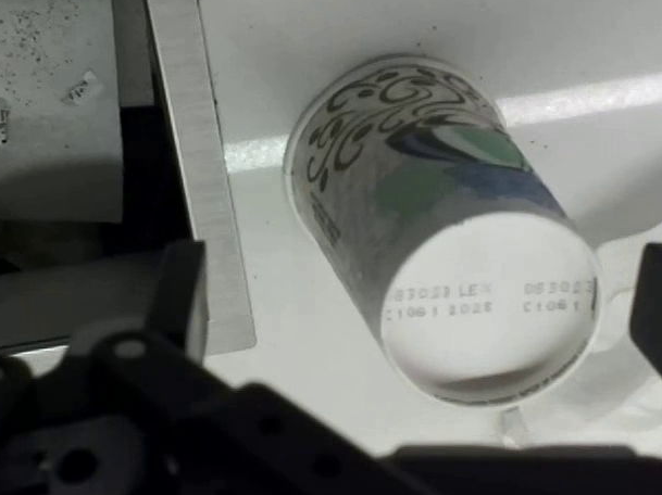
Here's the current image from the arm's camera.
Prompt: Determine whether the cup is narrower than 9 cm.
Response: yes

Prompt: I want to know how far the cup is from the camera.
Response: about 21.2 cm

